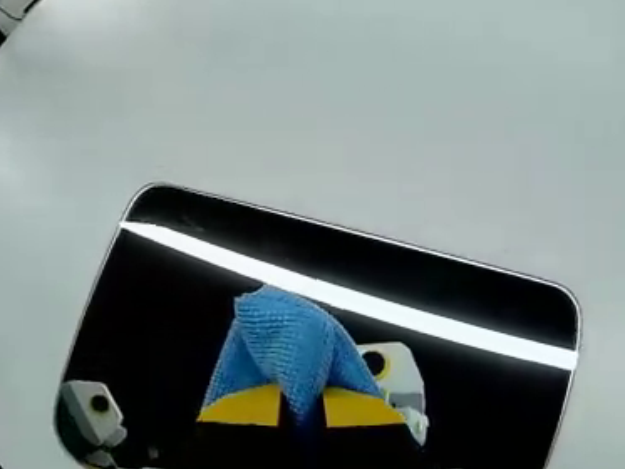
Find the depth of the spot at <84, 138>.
It's 21.7 centimeters away.
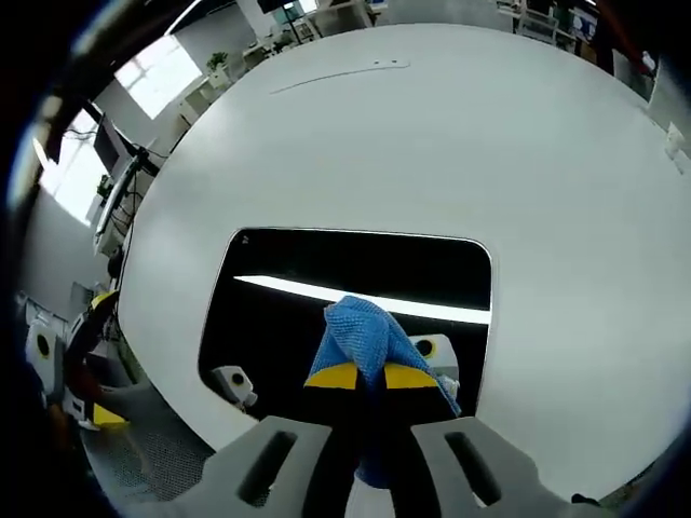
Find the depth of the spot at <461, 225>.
It's 15.4 centimeters away.
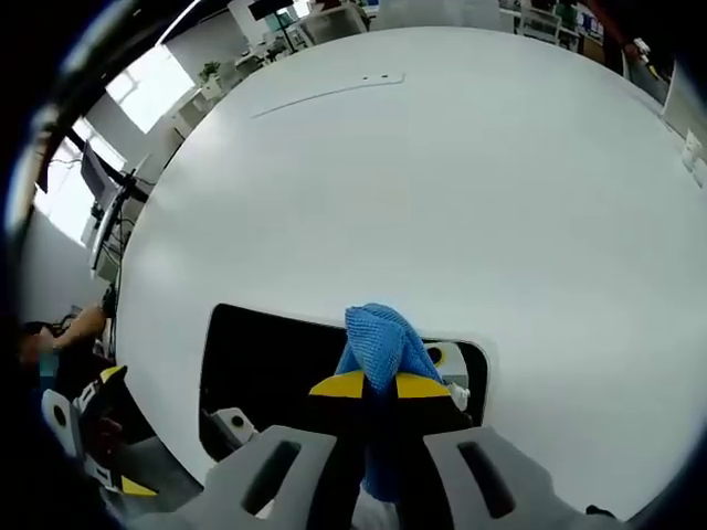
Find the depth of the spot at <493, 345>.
It's 12.2 centimeters away.
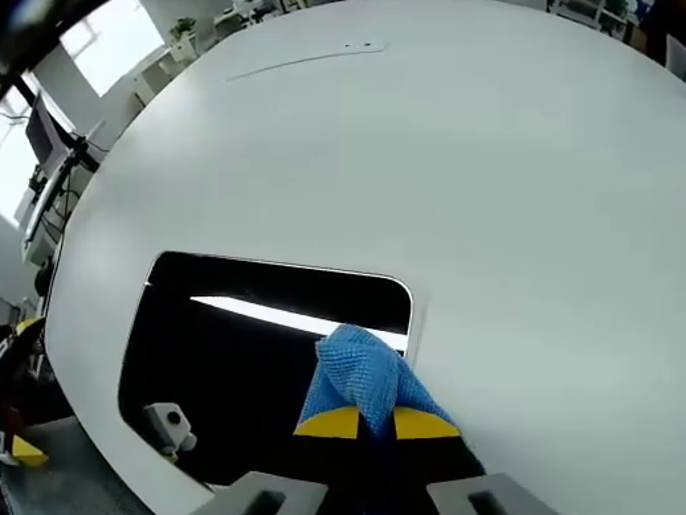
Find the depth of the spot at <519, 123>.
It's 19.4 centimeters away.
